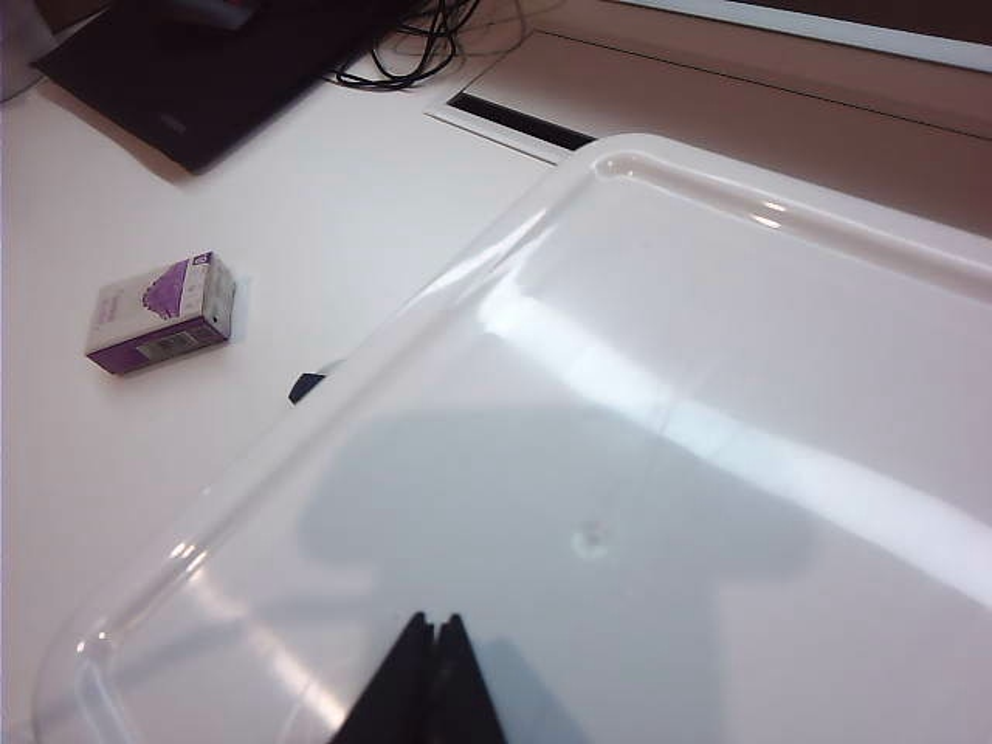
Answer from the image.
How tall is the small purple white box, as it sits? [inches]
It stands 1.1 inches high.
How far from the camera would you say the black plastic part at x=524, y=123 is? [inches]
The camera is 18.0 inches from the black plastic part at x=524, y=123.
